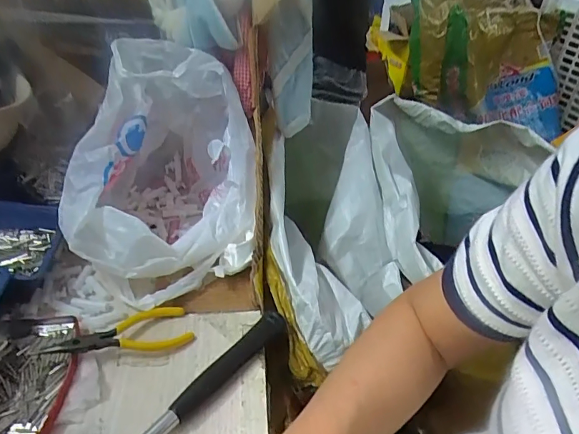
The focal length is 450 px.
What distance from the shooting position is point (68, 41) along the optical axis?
22.25 inches

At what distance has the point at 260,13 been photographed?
1.464ft

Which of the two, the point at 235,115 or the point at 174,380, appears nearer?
the point at 174,380

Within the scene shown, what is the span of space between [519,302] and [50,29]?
598 mm

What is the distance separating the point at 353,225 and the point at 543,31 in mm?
1525

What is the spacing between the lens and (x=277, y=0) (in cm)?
45.3

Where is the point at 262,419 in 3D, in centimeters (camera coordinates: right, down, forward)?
(-2.1, 15.9, 35.0)

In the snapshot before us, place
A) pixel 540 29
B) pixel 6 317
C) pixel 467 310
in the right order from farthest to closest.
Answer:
pixel 540 29 → pixel 6 317 → pixel 467 310

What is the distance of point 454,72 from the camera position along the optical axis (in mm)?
1545

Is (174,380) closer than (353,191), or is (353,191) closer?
(174,380)

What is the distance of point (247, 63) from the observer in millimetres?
511

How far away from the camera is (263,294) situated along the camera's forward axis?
466 mm

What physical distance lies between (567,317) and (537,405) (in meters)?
0.05

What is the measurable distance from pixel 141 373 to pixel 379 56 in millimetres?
1926

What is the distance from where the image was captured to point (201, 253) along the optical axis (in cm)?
47.0

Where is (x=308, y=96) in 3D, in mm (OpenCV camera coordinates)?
(24, -153, 563)

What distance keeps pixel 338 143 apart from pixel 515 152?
262 millimetres

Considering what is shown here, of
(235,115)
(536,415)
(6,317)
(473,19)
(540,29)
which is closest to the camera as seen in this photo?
(536,415)

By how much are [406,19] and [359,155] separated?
4.692ft

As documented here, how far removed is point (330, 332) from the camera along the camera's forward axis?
43.8 centimetres

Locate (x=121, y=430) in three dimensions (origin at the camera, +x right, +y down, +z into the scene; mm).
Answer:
(-128, 163, 340)

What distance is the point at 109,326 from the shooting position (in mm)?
416

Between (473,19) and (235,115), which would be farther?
(473,19)
